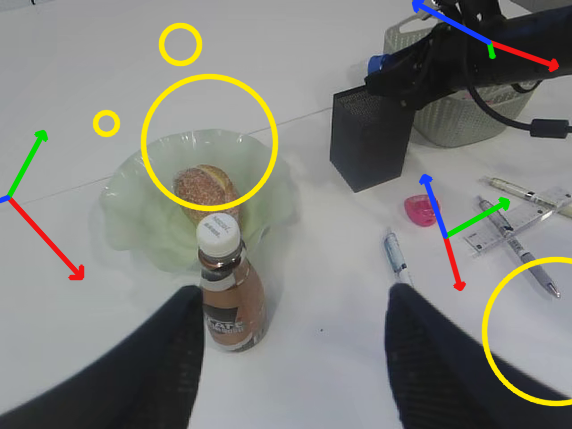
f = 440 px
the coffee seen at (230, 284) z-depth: 35.6cm
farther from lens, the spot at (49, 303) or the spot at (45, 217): The spot at (45, 217)
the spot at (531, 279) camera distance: 48.1cm
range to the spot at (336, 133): 55.8cm
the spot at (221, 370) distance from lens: 42.2cm
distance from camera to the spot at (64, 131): 67.2cm
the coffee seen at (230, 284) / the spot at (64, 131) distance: 46.2cm
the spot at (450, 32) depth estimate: 41.4cm
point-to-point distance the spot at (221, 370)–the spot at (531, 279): 34.1cm
